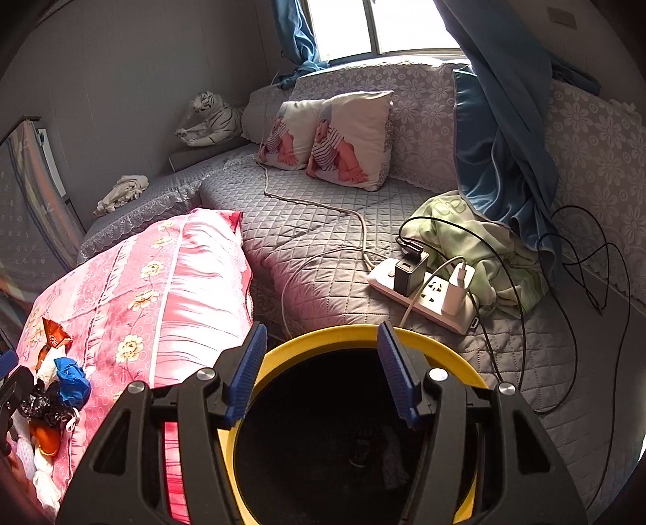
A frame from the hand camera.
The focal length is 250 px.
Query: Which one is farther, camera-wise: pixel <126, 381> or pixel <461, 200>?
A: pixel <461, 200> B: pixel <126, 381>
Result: A: pixel <461, 200>
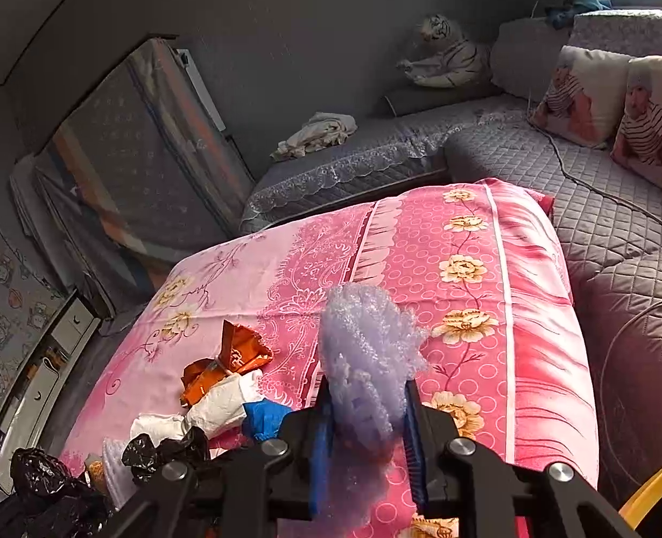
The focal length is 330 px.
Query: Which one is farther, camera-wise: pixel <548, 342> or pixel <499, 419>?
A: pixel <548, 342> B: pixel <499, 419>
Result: A: pixel <548, 342>
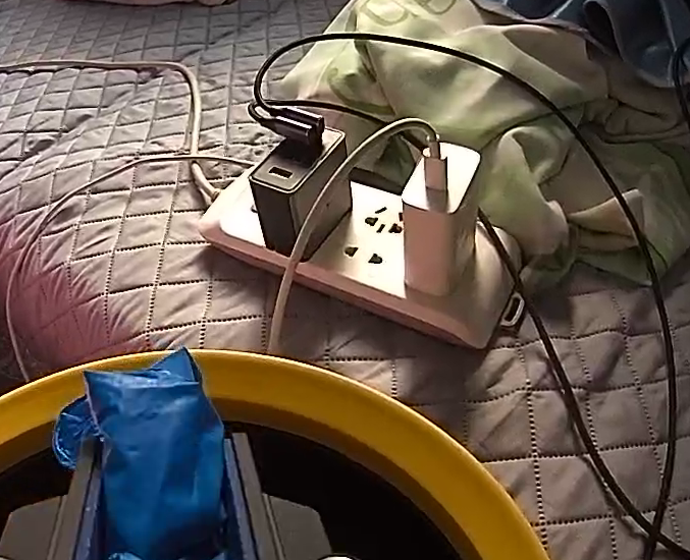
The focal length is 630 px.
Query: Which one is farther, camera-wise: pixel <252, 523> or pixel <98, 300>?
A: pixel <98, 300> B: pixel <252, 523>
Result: A: pixel <98, 300>
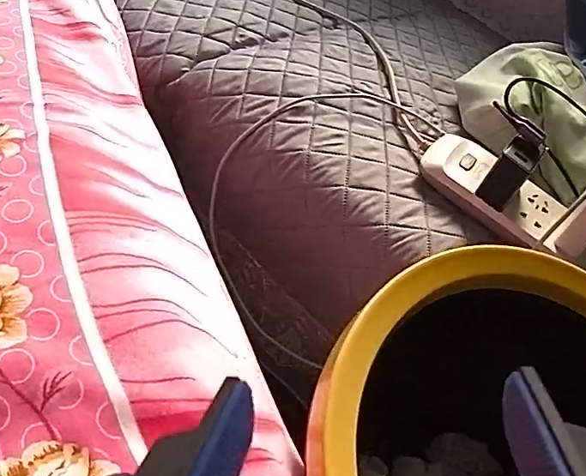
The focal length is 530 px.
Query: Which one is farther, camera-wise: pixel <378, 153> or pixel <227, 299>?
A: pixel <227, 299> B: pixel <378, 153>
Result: B: pixel <378, 153>
